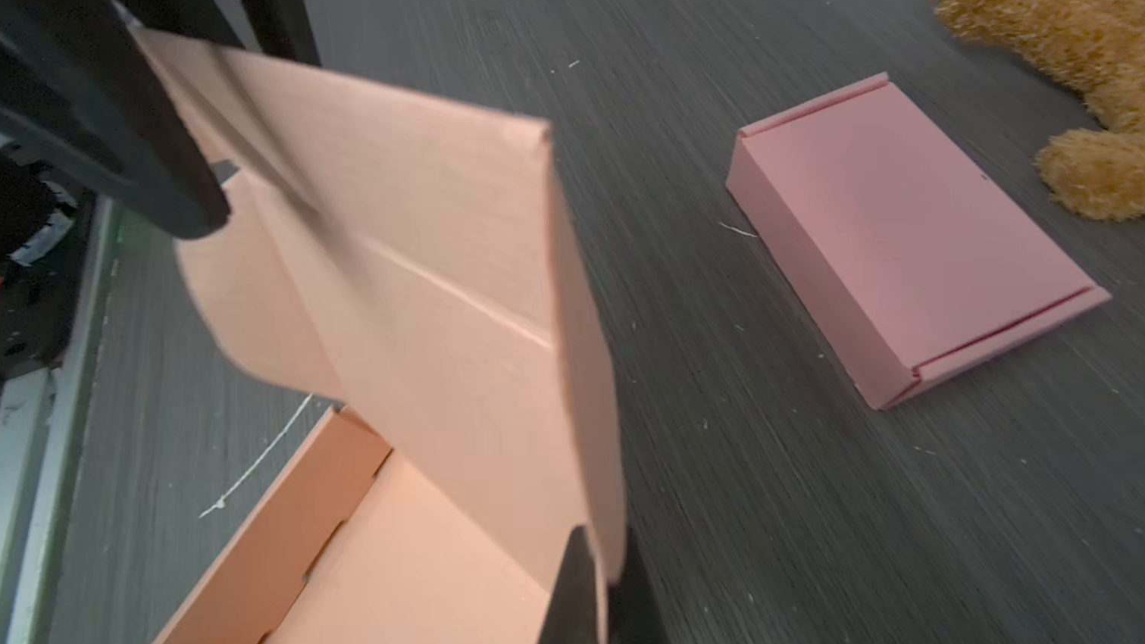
So the gripper opens to 20 cm. Is the pink box at [930, 279] too wide for it?
no
With the paper box at [389, 285] as the reference, is the pink box at [930, 279] to its left or right in the image?
right
The pink box at [930, 279] is the target. Does the paper box at [389, 285] need to go farther from the camera or closer to it to reach it? Answer with one word.
farther
